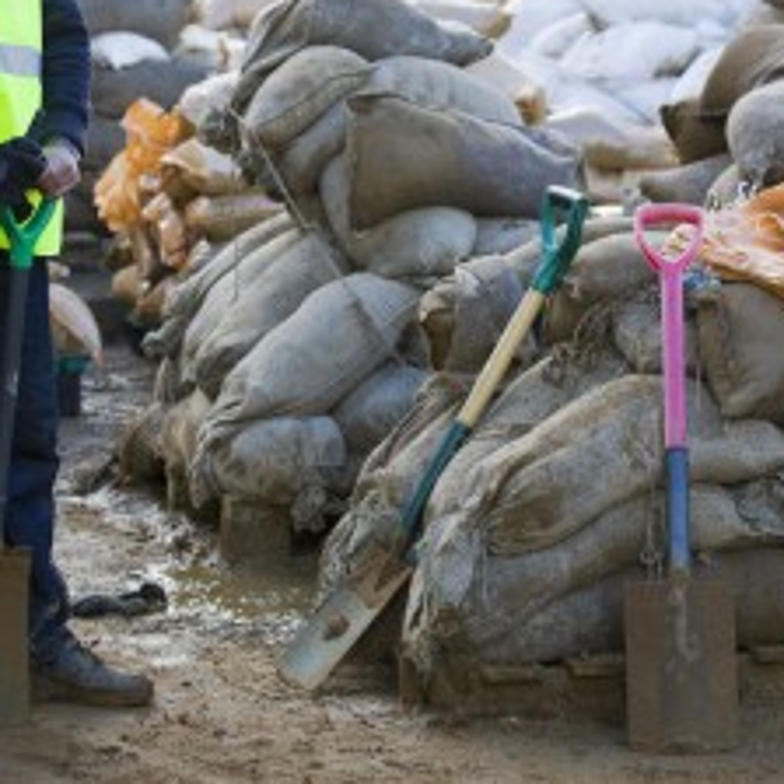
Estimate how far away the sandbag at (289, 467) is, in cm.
739.8
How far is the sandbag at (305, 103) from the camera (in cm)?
809.4
